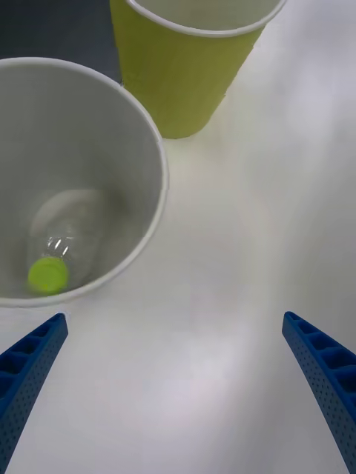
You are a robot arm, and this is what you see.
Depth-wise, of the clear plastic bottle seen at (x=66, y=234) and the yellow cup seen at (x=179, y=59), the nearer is the yellow cup.
